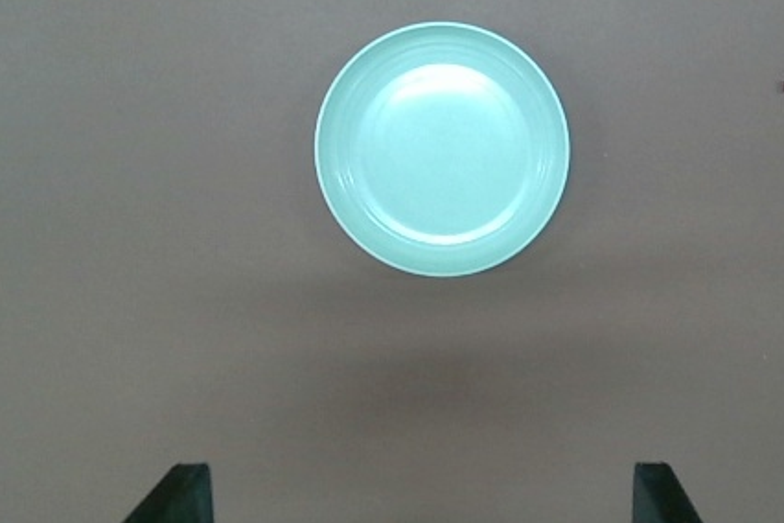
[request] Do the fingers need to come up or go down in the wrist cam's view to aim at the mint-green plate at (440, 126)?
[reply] up
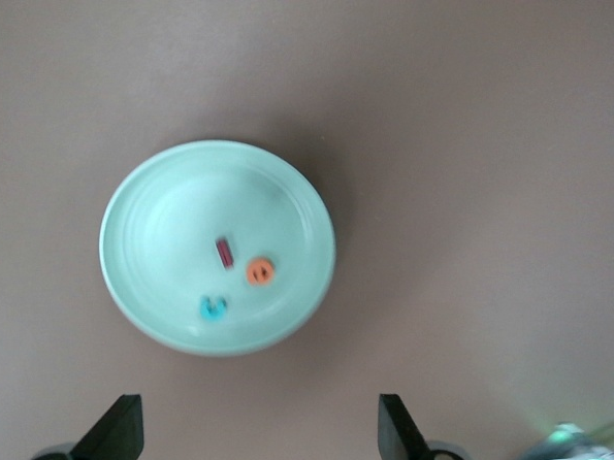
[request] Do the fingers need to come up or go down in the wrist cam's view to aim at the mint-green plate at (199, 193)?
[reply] up
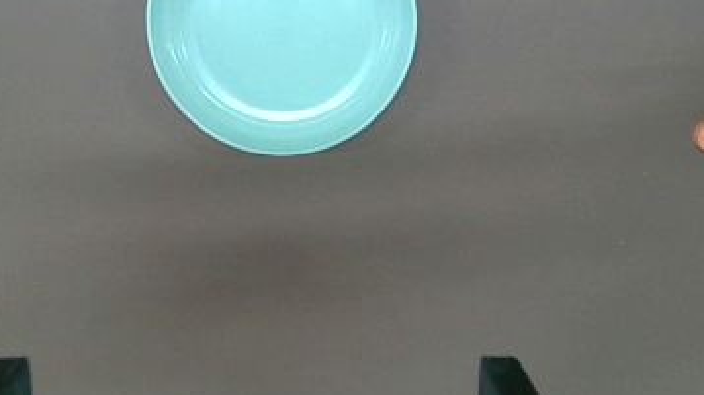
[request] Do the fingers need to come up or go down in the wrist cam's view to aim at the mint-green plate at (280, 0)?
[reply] up
